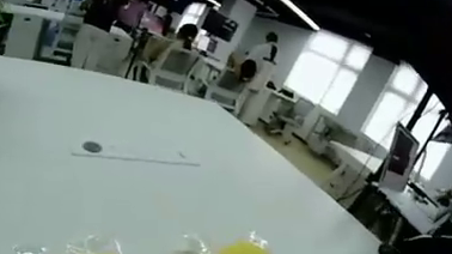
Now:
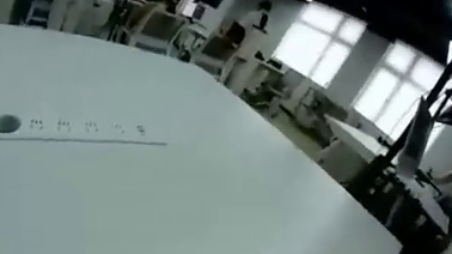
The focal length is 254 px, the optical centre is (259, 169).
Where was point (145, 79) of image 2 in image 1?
[177, 117]
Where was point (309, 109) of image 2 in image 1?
[320, 136]
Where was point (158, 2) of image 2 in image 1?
[175, 39]
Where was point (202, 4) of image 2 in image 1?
[215, 37]
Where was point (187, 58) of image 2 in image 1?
[203, 90]
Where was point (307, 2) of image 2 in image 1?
[315, 31]
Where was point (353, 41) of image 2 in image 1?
[360, 66]
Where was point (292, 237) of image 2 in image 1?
[285, 226]
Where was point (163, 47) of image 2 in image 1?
[180, 80]
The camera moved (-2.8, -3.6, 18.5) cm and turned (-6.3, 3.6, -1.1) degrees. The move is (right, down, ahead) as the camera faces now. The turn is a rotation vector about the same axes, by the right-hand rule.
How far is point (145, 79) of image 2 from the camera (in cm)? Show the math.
In image 1: (177, 117)
Lens distortion: too large to triangulate
Depth by eye ≈ 54.9 cm
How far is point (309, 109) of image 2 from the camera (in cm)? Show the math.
In image 1: (320, 136)
Lens distortion: small
With the camera's turn undone = (320, 136) rotated by (6.3, -3.6, 1.1) degrees = (305, 109)
Disparity in x = 305 - 309 = -4 px, too small to triangulate
Depth by eye ≈ 473.5 cm
